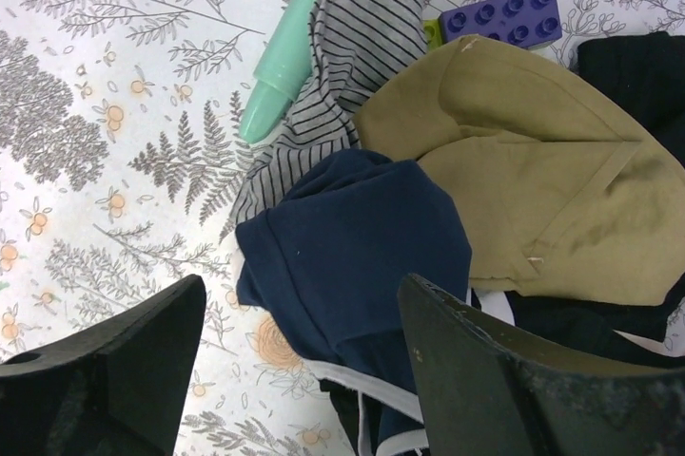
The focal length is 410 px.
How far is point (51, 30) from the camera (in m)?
0.28
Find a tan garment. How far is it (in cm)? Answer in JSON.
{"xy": [577, 199], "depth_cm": 23.7}
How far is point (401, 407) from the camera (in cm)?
18.4
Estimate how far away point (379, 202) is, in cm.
17.8
